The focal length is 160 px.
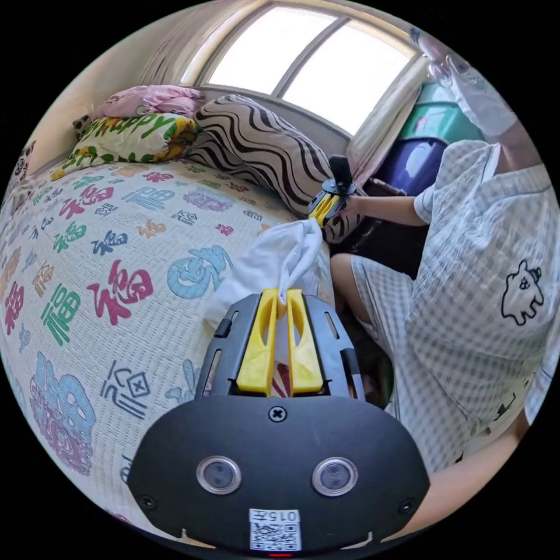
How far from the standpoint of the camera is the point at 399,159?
63.2cm

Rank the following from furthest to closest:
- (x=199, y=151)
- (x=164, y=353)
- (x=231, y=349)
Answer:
(x=199, y=151)
(x=164, y=353)
(x=231, y=349)

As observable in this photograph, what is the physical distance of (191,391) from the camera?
0.194 metres

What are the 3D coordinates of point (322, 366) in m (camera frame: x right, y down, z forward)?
(0.019, 0.036, 0.068)

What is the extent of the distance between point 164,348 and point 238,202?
0.619 metres

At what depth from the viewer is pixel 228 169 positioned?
0.820 m

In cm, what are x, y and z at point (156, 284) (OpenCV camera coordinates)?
(-23.8, -0.4, 25.8)

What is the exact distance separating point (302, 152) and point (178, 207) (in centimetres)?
60.8

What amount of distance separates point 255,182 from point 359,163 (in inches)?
28.06

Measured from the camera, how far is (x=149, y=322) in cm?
21.6

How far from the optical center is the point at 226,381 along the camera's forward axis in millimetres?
61

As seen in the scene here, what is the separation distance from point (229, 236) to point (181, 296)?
0.242 meters

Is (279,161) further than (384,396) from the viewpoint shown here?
Yes

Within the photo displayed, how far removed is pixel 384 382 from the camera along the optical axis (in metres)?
0.387

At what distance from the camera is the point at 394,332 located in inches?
15.20

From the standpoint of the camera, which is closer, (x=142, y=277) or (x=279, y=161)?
(x=142, y=277)

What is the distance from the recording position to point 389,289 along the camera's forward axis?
1.497 ft

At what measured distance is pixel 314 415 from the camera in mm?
45

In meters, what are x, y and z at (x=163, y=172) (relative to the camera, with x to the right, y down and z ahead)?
(-0.569, -0.549, 0.542)

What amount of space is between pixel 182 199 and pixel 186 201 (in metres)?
0.022

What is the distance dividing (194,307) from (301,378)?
27.2 centimetres

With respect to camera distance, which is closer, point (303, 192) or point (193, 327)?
point (193, 327)

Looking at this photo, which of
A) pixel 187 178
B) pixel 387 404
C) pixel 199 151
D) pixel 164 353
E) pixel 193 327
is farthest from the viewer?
pixel 199 151
